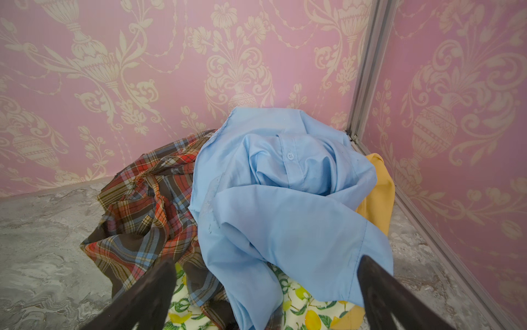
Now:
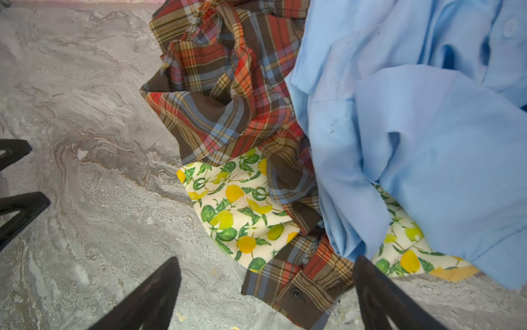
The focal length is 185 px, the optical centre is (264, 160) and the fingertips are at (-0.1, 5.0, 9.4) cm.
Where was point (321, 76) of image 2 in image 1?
[204, 201]
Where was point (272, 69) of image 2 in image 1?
[183, 203]
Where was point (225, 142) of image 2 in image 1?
[148, 265]
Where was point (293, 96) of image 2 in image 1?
[194, 216]
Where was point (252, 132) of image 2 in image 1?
[168, 250]
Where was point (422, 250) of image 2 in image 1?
[320, 307]
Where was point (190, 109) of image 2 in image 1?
[118, 247]
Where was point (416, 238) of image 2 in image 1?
[305, 295]
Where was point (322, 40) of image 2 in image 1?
[205, 181]
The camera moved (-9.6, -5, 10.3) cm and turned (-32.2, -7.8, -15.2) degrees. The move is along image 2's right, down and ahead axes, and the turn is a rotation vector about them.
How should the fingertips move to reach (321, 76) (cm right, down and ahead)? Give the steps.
Same point in image 1: (204, 201)
Lens distortion: small
Without the rotation = (204, 201) rotated by (32.2, 7.8, 15.2) degrees = (234, 81)
Shift in x = 234 − 321 = -87 px
Pixels from centre = 234 − 264 = -30 px
Depth = (focal length × move right − pixels from centre × move ahead) / shift = (185 × (-9.6) − (-30) × 10.3) / (-87) = (-1776 − (-309)) / (-87) = -1467 / (-87) = 16.9 cm
Right of the camera ≈ 5.2 cm
Down from the camera ≈ -7.2 cm
From the fingertips = (right, down, depth) − fingertips = (5.2, -7.2, 16.9) − (-0.1, 5.0, 9.4) = (5.3, -12.2, 7.5) cm
If I closed now, would that point be between the fingertips? no
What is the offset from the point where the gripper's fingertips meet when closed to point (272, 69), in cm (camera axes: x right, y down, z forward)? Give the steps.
Same point in image 1: (183, 203)
Lens distortion: small
Without the rotation = (183, 203) rotated by (32.2, 7.8, 15.2) degrees = (214, 77)
Shift in x = 214 − 272 = -58 px
Pixels from centre = 214 − 264 = -50 px
Depth = (focal length × move right − pixels from centre × move ahead) / shift = (185 × (-9.6) − (-50) × 10.3) / (-58) = (-1776 − (-515)) / (-58) = -1261 / (-58) = 21.7 cm
Right of the camera ≈ 0.9 cm
Down from the camera ≈ -10.0 cm
From the fingertips = (right, down, depth) − fingertips = (0.9, -10.0, 21.7) − (-0.1, 5.0, 9.4) = (1.0, -15.0, 12.3) cm
If I closed now, would that point be between the fingertips? no
